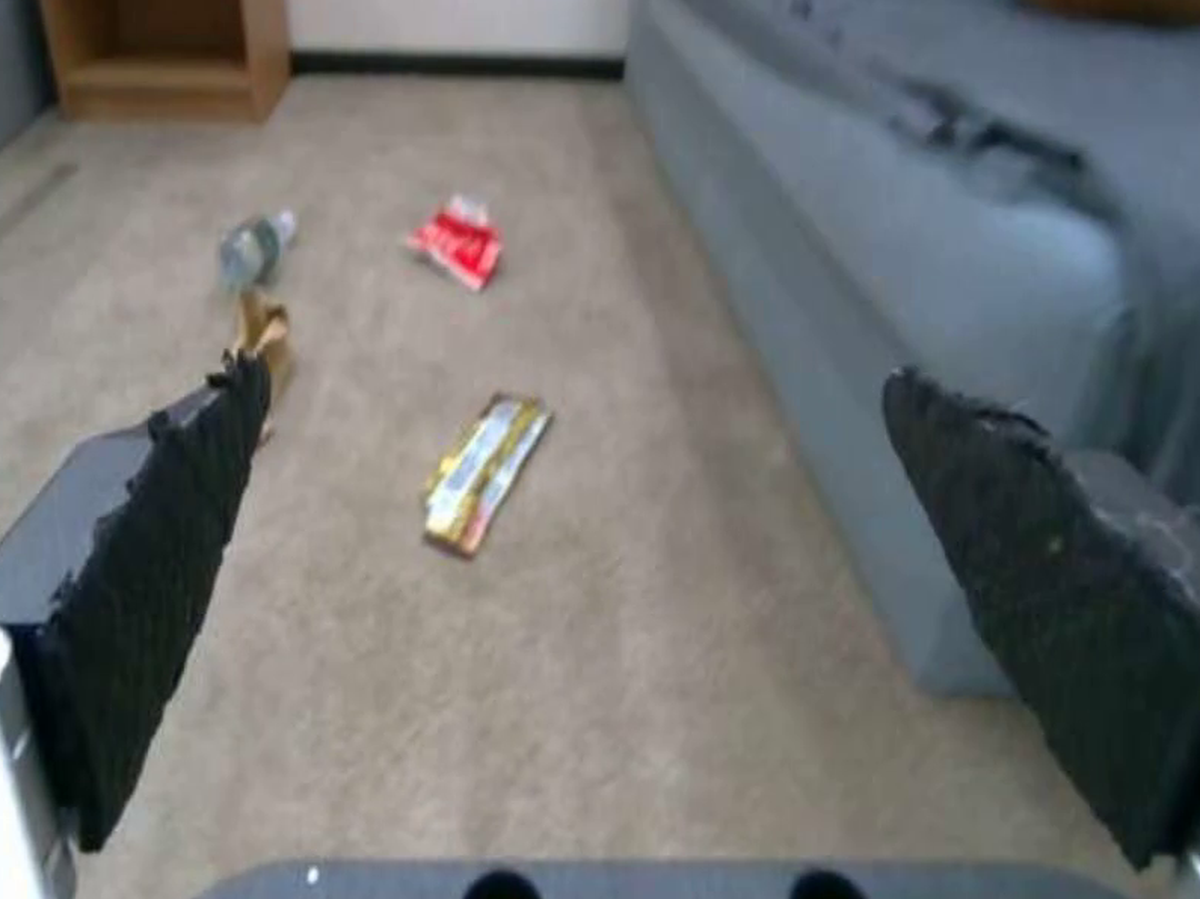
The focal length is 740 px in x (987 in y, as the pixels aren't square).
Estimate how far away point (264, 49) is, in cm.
154.4
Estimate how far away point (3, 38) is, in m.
1.358
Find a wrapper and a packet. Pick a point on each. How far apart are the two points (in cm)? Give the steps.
Wrapper: pixel (486, 471), depth ≈ 72.7 cm
Packet: pixel (458, 242), depth ≈ 106.9 cm
Offset in the image plane ≈ 22.8 cm
Depth offset = 106.9 − 72.7 = 34.2 cm
Total distance = √(offset in the image plane² + depth offset²) = √(22.8² + 34.2²) = 41.1 cm
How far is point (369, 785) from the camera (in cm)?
50.2
